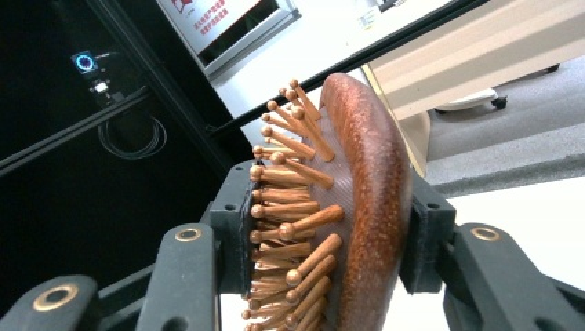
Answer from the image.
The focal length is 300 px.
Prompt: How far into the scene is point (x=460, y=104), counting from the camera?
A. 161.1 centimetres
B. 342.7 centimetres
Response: A.

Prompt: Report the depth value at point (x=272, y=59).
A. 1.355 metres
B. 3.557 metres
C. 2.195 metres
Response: A.

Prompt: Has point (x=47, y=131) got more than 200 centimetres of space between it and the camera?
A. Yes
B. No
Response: B.

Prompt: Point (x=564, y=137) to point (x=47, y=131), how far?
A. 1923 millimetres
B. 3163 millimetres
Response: A.

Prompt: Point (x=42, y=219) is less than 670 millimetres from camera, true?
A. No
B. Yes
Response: A.

